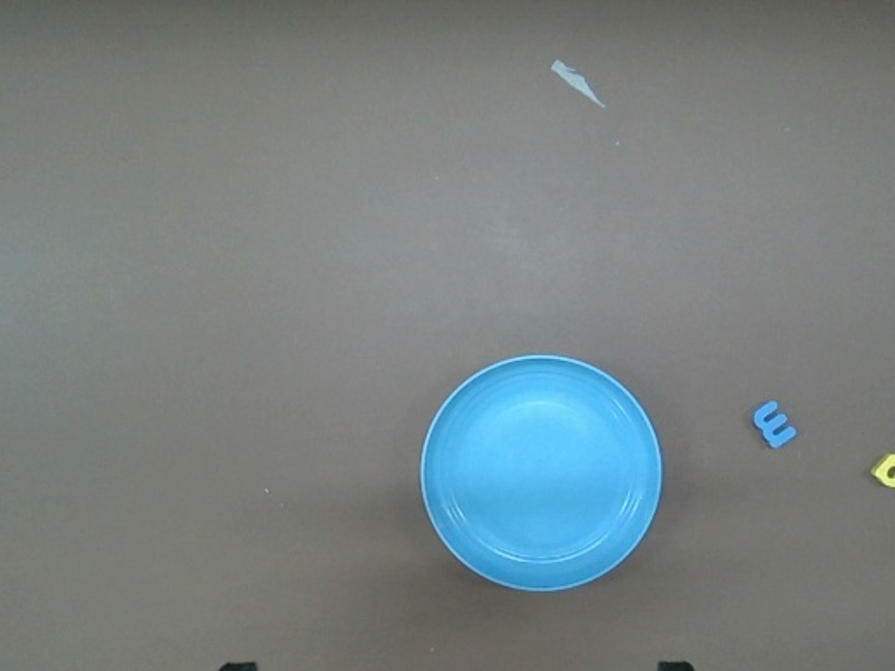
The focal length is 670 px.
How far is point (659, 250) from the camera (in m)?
0.556
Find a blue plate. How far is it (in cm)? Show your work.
Position in the image: (542, 477)
Edges: (422, 473), (659, 473)
Size in the image = 659 - 422 = 237 px
Physical size: about 19.5 cm
Depth = focal length * physical size / size in the image = 670 * 19.5 / 237 = 55.1 cm
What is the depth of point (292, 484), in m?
0.586
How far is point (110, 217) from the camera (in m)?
0.566
